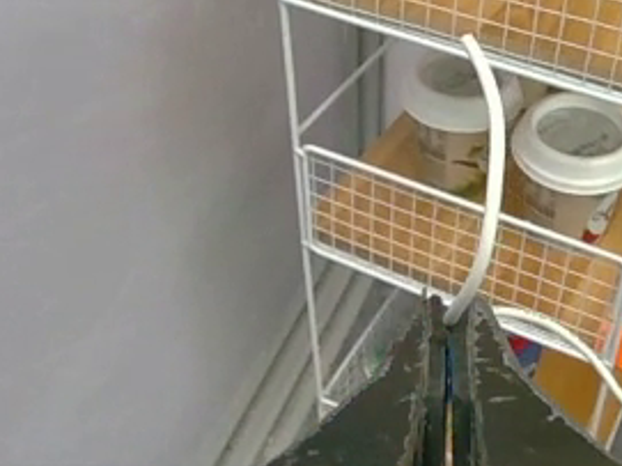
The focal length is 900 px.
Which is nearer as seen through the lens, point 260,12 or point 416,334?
point 416,334

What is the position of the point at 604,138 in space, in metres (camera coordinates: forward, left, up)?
(0.483, -0.163, 0.052)

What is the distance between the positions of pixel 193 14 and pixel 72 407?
0.247 metres

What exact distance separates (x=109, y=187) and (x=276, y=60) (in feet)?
0.670

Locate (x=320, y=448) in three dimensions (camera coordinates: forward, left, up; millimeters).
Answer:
(89, -1, -21)

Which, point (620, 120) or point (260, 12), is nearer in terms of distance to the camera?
point (620, 120)

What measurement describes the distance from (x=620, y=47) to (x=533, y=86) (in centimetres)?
16.1

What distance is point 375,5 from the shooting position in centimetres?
42.5

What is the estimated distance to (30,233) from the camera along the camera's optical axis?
485 millimetres

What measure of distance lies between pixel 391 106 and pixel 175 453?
370 mm

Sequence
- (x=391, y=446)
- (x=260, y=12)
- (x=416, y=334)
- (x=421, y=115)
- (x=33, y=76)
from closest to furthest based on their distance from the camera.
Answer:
(x=391, y=446), (x=416, y=334), (x=33, y=76), (x=421, y=115), (x=260, y=12)

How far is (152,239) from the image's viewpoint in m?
0.597

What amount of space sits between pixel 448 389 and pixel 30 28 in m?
0.385

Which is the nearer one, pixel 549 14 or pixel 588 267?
pixel 549 14

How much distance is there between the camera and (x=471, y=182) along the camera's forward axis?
1.790ft

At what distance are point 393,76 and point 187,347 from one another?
32.0 centimetres

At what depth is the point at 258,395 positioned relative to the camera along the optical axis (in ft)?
2.605

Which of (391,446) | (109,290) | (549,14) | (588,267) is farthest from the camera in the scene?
(109,290)

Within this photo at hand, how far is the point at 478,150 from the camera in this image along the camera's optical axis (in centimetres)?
52.7

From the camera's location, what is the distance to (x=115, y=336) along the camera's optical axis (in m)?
0.586

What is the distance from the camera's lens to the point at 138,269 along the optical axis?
0.592 meters

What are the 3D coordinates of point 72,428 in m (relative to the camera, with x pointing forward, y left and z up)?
(0.566, 0.138, -0.115)

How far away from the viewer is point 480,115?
1.652ft
